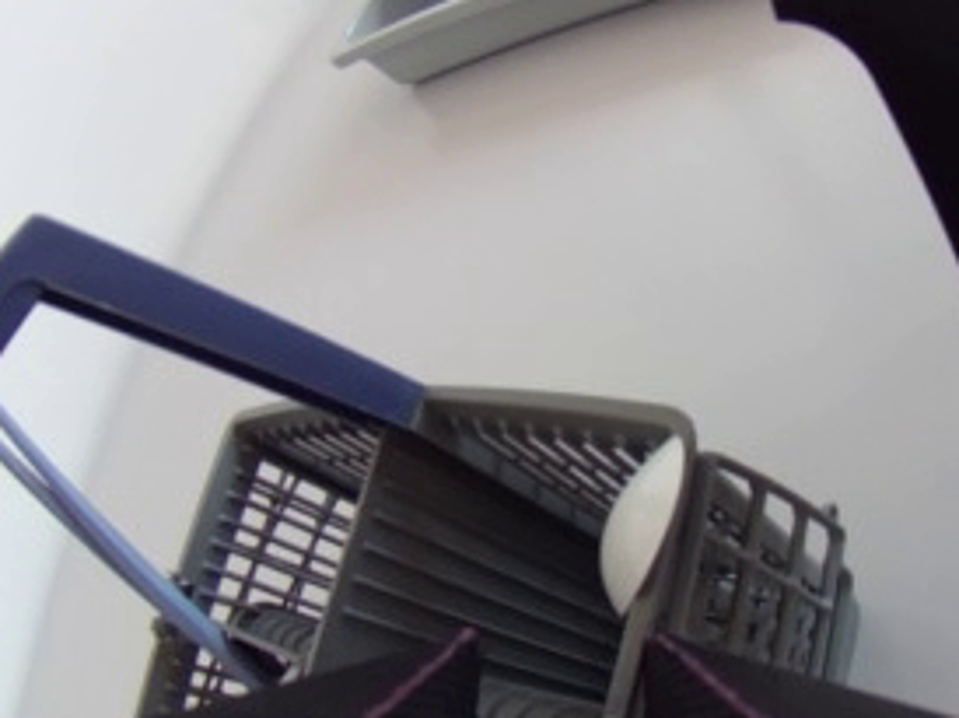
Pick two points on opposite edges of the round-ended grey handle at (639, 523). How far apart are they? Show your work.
Real size ≈ 2.8 cm
Opposite edges: (607, 596), (678, 436)
Apparent size = √((678 - 607)² + (596 - 436)²) = 175 px
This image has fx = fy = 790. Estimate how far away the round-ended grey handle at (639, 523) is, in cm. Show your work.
Distance from the camera = focal length × real size / apparent size = 790 × 2.8 / 175 = 12.6 cm
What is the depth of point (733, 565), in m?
0.133
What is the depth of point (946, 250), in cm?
23.3
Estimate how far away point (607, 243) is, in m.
0.329
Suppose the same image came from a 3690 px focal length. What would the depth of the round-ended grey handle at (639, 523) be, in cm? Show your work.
Distance from the camera = focal length × real size / apparent size = 3690 × 2.8 / 175 = 59.0 cm
